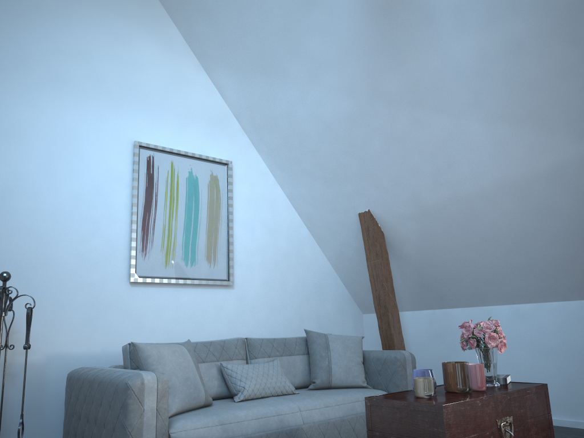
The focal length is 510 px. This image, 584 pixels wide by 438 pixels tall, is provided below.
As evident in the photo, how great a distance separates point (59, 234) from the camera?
3768mm

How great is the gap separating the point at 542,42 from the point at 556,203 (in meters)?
1.16

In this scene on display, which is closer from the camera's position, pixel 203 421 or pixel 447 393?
pixel 447 393

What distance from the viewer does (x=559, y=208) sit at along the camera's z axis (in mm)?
3605

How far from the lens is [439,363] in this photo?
484cm

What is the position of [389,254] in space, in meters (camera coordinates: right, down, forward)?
(0.94, 0.34, 4.87)

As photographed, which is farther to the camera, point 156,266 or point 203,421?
point 156,266

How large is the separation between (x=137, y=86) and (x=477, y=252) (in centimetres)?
324

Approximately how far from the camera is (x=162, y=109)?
4.53 m

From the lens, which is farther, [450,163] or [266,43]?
[266,43]

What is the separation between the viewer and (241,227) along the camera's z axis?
483cm

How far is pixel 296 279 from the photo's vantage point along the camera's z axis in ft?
16.9

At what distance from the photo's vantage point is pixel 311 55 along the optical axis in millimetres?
4086

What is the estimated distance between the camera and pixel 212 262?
4514 millimetres

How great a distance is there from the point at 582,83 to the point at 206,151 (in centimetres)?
307

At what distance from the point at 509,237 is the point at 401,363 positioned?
51.2 inches

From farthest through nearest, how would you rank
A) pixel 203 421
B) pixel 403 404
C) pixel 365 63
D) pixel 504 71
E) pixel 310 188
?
pixel 310 188
pixel 365 63
pixel 504 71
pixel 203 421
pixel 403 404

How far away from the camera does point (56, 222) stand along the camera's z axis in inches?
148

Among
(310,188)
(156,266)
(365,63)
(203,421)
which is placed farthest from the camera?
(310,188)

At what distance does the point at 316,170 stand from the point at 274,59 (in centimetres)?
109

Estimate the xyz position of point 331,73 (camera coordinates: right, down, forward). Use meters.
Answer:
(0.32, -1.17, 4.07)

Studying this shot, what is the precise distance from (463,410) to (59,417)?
2803 millimetres

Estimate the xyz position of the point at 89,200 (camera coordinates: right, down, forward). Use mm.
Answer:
(-1583, -145, 3959)
